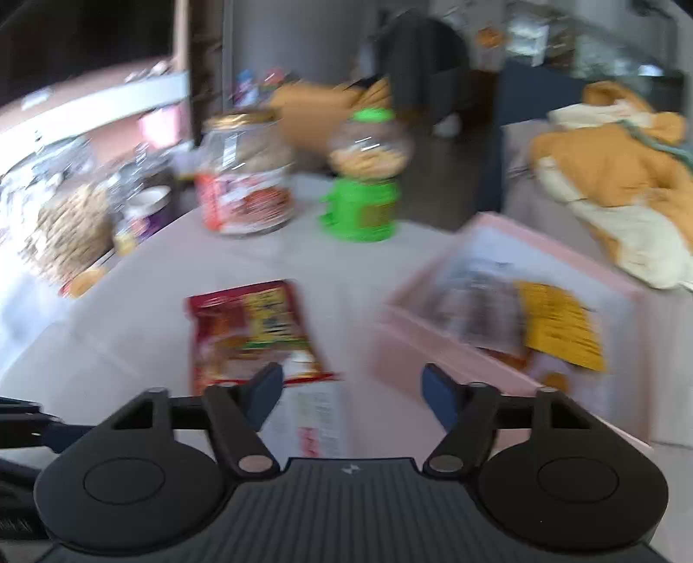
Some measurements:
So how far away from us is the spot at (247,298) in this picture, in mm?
260 millimetres.

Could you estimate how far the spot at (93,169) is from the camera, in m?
1.402 metres.

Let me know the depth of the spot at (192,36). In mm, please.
1536 millimetres.

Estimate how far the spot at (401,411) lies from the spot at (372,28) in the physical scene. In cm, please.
569.0 centimetres.

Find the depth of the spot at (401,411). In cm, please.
20.7 centimetres.

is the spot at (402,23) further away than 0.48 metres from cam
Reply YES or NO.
YES.

